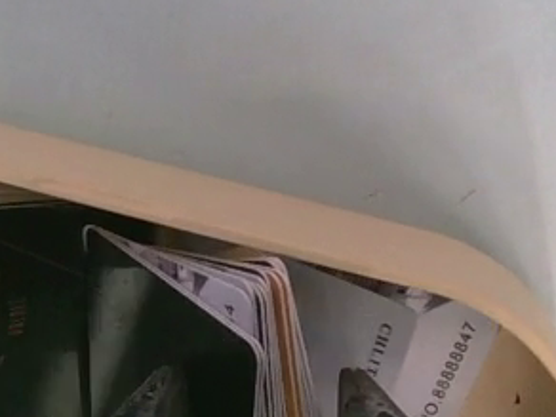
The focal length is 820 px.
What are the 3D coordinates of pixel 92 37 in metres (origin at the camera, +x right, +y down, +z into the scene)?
(-0.041, -0.037, 0.183)

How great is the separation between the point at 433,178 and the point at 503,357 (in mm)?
40

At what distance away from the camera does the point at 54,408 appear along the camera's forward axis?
0.527 feet

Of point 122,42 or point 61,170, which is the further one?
point 122,42

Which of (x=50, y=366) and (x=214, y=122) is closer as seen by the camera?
(x=50, y=366)

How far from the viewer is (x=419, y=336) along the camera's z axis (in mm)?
156

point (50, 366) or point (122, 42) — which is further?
point (122, 42)

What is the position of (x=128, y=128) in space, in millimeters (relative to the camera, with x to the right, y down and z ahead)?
(-34, -17, 185)

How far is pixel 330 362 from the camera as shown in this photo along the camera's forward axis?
15.7cm

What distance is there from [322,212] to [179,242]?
0.030 meters

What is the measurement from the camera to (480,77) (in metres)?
0.167

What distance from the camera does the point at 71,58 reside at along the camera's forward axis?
0.605ft

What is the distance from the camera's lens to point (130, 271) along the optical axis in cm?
15.1

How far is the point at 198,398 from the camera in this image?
0.475 ft

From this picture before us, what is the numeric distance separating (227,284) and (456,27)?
0.228ft

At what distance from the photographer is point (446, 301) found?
0.155 m

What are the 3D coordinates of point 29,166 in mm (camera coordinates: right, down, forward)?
(-45, -7, 149)

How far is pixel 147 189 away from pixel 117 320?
2.6 cm

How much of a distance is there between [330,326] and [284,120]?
0.047 meters

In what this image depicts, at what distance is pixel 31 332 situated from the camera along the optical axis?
157mm
